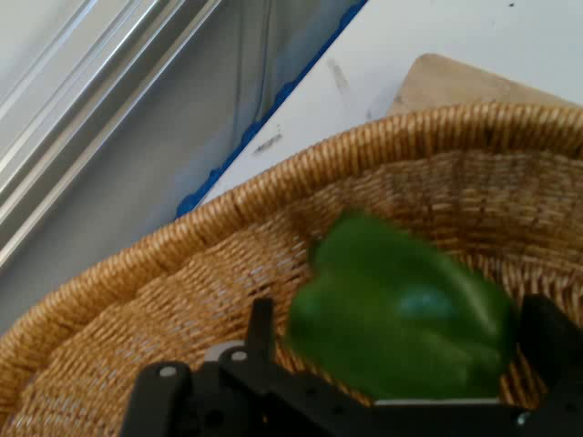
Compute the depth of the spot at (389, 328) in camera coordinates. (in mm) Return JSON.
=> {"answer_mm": 193}
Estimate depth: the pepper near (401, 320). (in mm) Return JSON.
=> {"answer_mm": 193}
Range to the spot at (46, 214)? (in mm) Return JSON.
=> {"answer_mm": 414}
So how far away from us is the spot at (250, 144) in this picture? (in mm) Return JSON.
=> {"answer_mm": 322}
